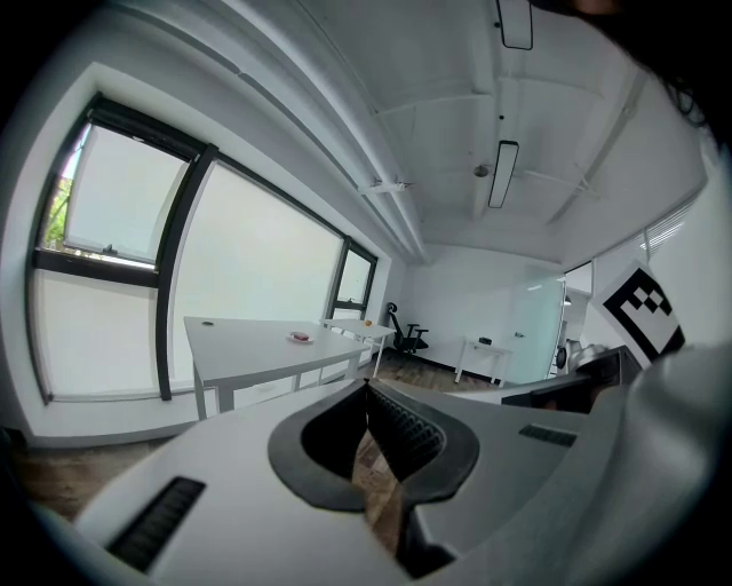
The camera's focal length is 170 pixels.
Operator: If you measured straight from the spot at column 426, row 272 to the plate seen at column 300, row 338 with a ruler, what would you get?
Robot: Straight line: 290.6 centimeters.
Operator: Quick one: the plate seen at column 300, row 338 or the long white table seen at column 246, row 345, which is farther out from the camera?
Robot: The plate.
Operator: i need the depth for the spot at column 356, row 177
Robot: It's 130.3 centimeters away.
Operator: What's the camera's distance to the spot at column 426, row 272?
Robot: I'd estimate 326.9 centimeters.
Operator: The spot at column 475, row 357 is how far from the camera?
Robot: 265.2 centimeters from the camera.
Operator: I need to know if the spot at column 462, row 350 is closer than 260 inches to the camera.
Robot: yes
